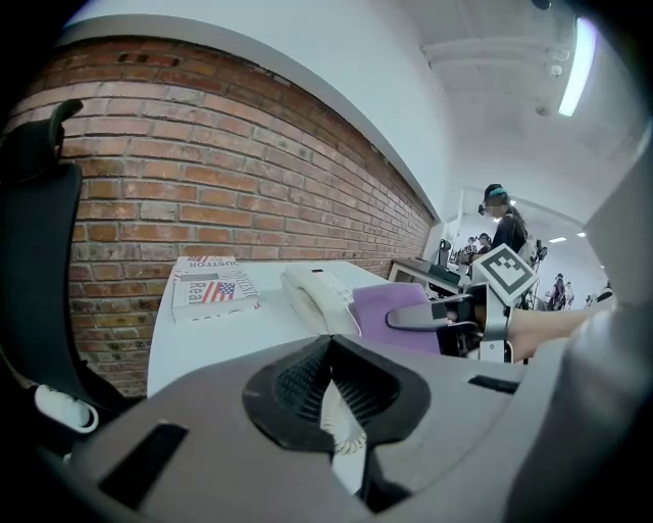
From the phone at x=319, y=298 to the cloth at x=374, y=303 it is 4.1 in.
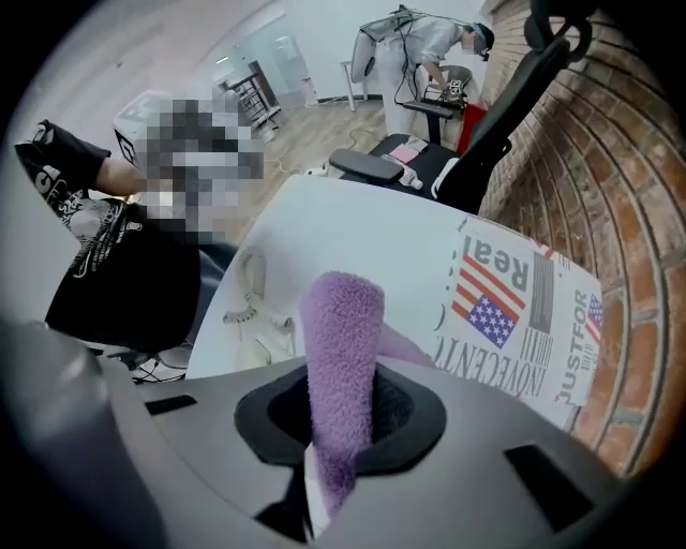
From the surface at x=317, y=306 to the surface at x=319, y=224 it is 7.1 in.
